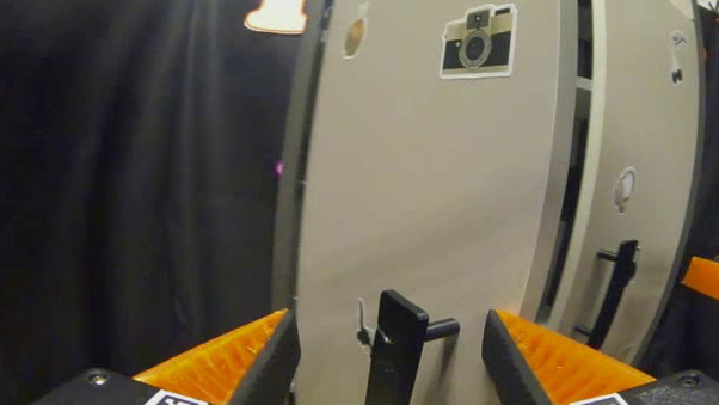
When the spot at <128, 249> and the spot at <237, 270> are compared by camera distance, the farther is the spot at <237, 270>.
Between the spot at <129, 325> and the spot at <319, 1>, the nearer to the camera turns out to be the spot at <319, 1>.
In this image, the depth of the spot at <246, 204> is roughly 92cm.
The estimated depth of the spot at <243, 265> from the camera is 94cm.
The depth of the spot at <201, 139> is 88cm.
